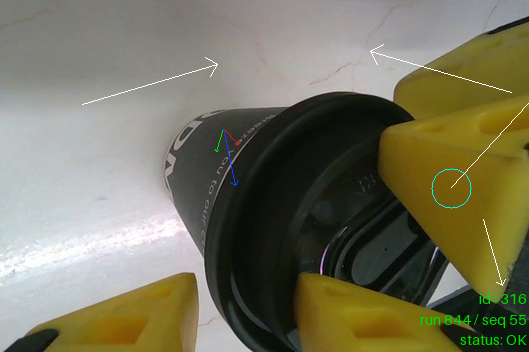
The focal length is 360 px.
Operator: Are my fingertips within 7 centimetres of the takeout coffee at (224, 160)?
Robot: yep
